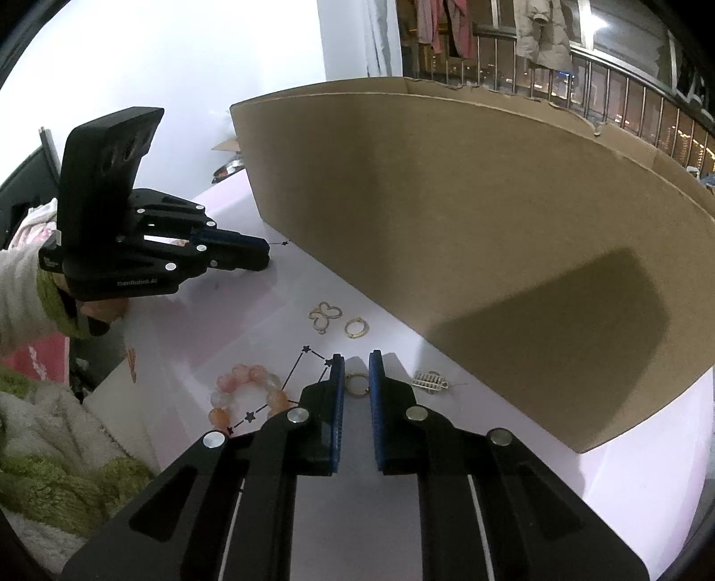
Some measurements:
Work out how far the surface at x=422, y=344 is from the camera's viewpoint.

0.140 metres

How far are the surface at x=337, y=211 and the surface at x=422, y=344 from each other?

0.081 metres

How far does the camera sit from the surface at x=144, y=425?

0.118 metres

